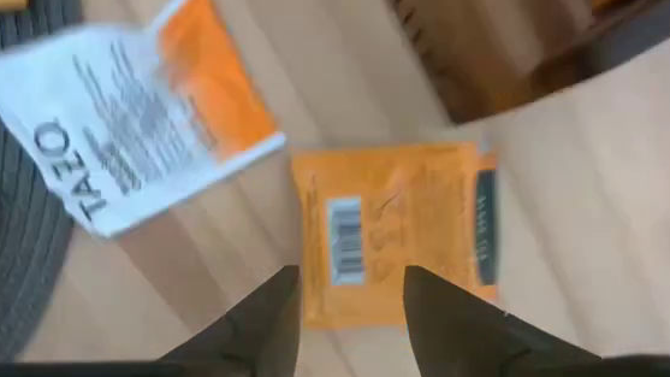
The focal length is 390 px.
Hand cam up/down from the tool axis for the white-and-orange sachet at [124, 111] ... Up.
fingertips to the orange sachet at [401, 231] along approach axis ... 4 cm.
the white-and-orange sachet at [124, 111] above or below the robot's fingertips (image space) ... Above.
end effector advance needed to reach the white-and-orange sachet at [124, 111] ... 4 cm.
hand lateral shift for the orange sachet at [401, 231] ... Right: 2 cm.
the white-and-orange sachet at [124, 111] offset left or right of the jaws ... Left: 8 cm.
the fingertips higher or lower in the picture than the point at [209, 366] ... Higher.
